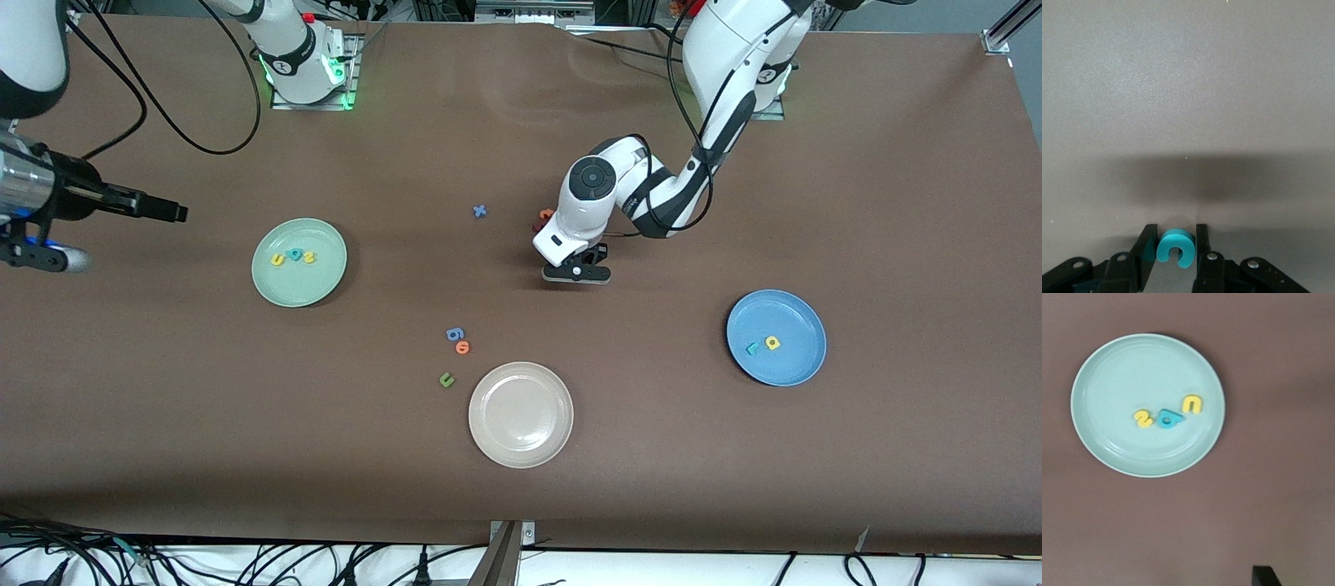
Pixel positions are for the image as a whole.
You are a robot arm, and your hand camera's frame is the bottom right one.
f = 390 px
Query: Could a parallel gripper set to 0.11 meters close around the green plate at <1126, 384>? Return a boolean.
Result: false
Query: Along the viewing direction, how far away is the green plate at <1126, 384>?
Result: 0.507 meters
